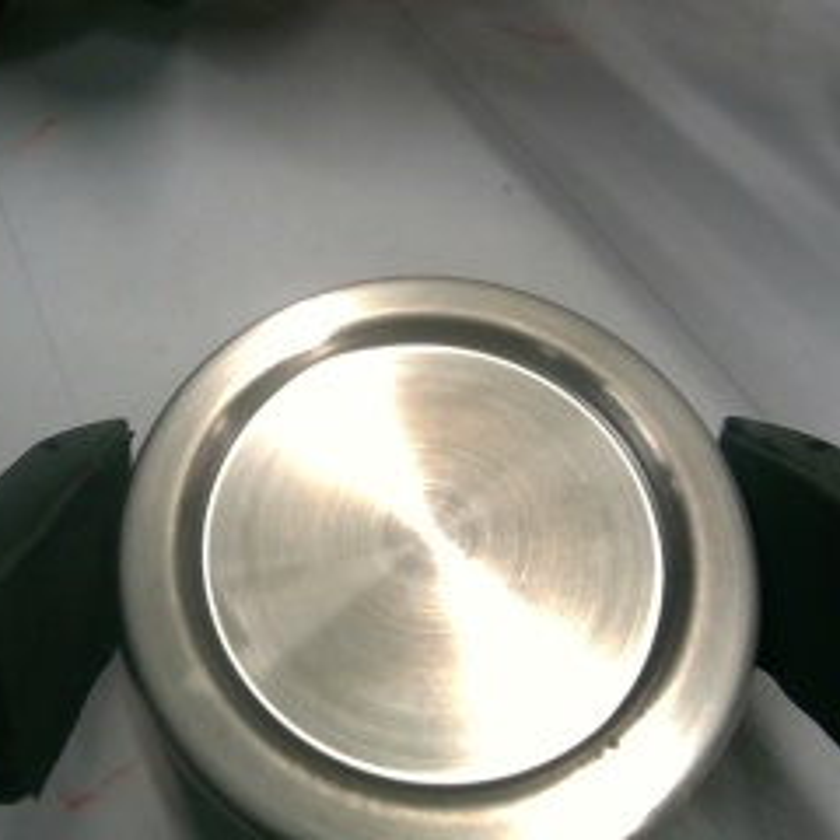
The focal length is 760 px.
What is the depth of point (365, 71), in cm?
15.3
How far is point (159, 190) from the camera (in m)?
0.137
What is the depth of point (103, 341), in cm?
12.2
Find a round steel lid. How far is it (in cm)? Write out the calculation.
Position in the image: (439, 582)
Edges: (124, 558), (747, 558)
Size in pixels = 747 - 124 = 623 px
Actual size ~ 6.0 cm
Distance from the camera = focal length * actual size / size in pixels = 760 * 6.0 / 623 = 7.3 cm
